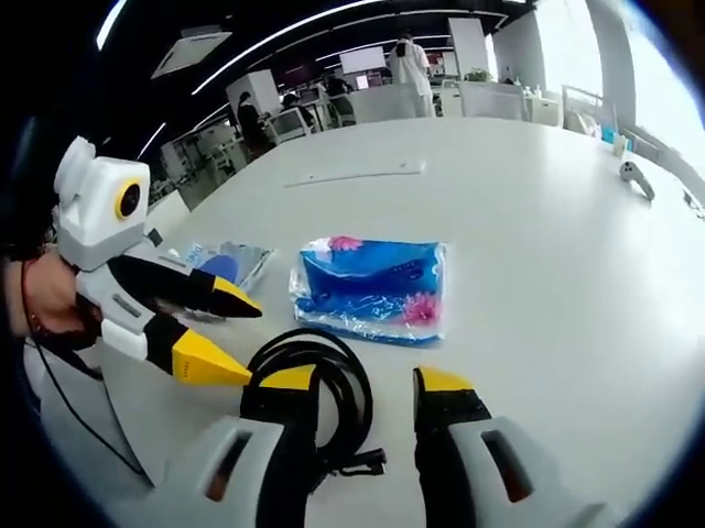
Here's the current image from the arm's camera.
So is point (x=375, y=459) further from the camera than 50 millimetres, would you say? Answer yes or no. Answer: yes
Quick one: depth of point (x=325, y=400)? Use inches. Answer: 5.8 inches
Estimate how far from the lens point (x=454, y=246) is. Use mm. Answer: 229 millimetres
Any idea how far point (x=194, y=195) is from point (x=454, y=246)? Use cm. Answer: 511.3 centimetres
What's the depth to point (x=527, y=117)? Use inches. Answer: 36.1 inches
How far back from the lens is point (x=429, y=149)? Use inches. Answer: 18.0 inches
